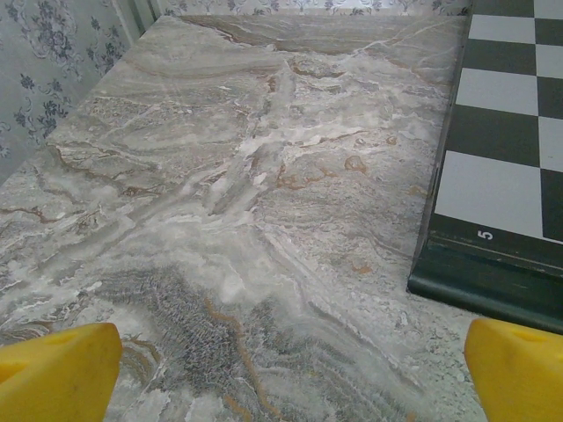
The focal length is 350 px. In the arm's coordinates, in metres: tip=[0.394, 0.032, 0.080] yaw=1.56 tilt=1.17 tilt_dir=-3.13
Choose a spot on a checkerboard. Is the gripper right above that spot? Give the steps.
Checkerboard: at (497, 189)
Where the gripper would land: (298, 397)
Error right in the picture ≈ 0.087 m
Error up in the picture ≈ 0.069 m
Picture right, in the arm's axes = (cos(yaw), sin(yaw)) = (cos(1.56), sin(1.56)) = (0.011, 1.000)
Picture up, in the arm's axes = (-sin(yaw), cos(yaw)) = (-1.000, 0.011)
Move = error right × picture right + error up × picture up = 0.087 × (0.011, 1.000) + 0.069 × (-1.000, 0.011) = (-0.068, 0.088) m
New position = tip + move = (0.394, 0.032) + (-0.068, 0.088) = (0.326, 0.120) m
Distance to move = √((-0.068)² + 0.088²) = 0.111 m
Lined up (within 0.02 m)? 0.111 ≥ 0.02, so no
